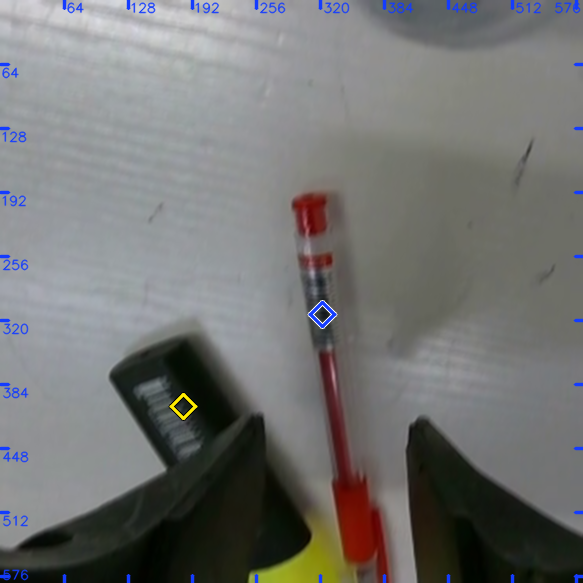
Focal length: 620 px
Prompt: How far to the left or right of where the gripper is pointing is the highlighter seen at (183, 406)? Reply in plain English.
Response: The left/right gap between the gripper fingers and the highlighter seen at (183, 406) measures 4.0 centimetres to the left.

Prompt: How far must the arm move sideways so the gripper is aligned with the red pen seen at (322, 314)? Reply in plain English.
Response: The lateral offset of the red pen seen at (322, 314) from the gripper fingertips is 0.3 centimetres to the left.

